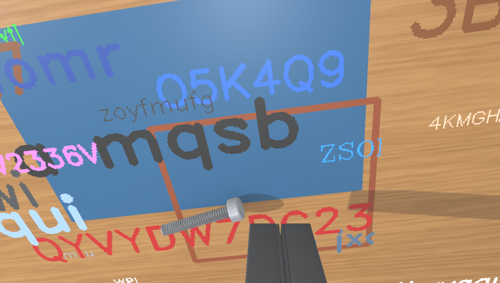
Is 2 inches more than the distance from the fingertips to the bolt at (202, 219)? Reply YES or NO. YES.
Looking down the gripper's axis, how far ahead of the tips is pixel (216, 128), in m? Roughly 0.022 metres.
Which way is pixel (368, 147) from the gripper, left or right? Right.
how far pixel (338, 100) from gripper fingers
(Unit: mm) Roughly 52 millimetres.
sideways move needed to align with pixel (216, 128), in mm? Left 23 millimetres.
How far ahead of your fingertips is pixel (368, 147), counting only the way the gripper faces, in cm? Roughly 2.2 centimetres.
